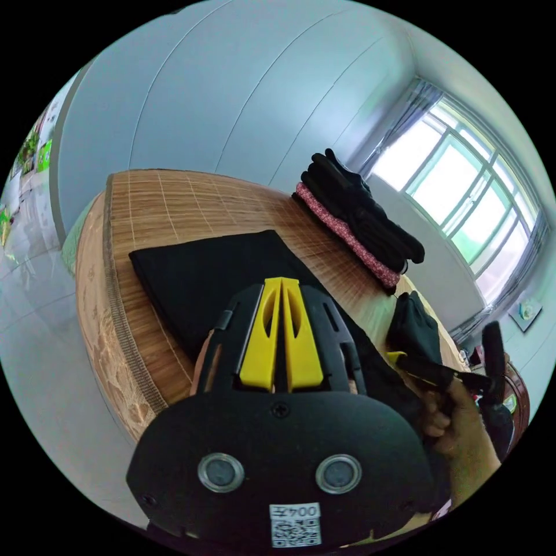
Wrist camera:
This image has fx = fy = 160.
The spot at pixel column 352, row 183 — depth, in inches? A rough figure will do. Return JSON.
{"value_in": 26}
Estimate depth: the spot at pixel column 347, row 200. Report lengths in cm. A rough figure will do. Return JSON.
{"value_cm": 69}
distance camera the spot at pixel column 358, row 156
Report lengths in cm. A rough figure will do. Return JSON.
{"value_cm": 230}
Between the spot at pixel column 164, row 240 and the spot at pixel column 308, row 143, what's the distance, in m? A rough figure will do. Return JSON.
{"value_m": 2.32}
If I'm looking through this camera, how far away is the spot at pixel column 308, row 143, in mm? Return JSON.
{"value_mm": 1659}
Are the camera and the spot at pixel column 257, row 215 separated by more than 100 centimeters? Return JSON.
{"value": false}
